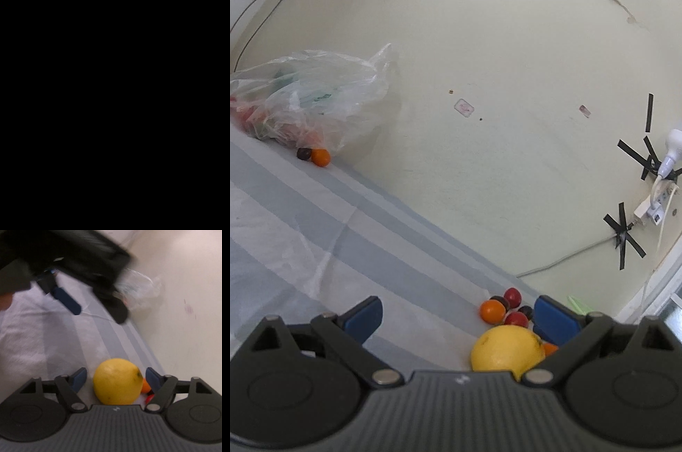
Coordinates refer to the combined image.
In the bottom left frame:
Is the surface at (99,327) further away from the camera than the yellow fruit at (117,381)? yes
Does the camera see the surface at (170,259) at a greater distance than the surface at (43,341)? yes
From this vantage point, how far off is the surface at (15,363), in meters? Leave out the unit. 0.098
